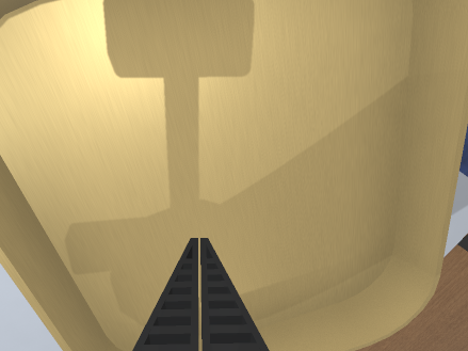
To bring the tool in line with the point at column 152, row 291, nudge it left.
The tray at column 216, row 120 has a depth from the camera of 0.15 m.
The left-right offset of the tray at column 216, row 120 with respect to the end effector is 0.01 m to the right.
